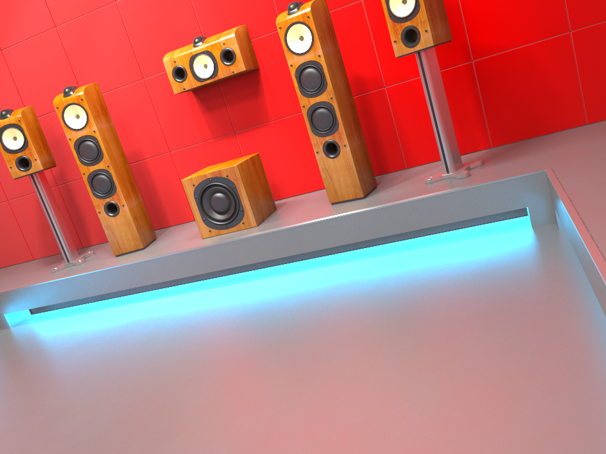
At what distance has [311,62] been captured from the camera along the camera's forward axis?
112 inches

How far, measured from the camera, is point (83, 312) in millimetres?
3493

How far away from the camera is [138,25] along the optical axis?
3608 millimetres

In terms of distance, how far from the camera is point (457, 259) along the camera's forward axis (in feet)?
8.10

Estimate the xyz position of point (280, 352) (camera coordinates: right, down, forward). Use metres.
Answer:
(-0.08, 0.47, 2.10)

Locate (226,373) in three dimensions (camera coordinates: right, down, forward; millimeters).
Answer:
(-281, 538, 2064)

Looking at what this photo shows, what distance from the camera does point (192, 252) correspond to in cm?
309

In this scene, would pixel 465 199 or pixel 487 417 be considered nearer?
pixel 487 417

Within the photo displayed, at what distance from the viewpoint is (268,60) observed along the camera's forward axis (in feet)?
11.3

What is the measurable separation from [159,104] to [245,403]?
2.49 meters

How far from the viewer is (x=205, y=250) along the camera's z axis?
10.1ft

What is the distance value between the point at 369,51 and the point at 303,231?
118 centimetres

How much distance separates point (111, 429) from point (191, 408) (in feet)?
0.96

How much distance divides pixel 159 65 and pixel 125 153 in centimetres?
67

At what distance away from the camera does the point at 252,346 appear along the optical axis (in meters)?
2.23

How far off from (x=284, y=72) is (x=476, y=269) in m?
1.79

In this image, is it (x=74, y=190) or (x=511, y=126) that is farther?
(x=74, y=190)

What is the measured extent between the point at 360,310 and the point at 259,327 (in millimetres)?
447

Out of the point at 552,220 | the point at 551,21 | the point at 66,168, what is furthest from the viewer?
the point at 66,168

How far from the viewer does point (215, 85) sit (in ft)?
11.8

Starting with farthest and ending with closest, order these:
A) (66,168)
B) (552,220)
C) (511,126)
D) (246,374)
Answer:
(66,168) → (511,126) → (552,220) → (246,374)

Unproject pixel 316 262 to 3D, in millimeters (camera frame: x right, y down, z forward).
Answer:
(70, 190, 3036)

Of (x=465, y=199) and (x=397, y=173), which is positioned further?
(x=397, y=173)
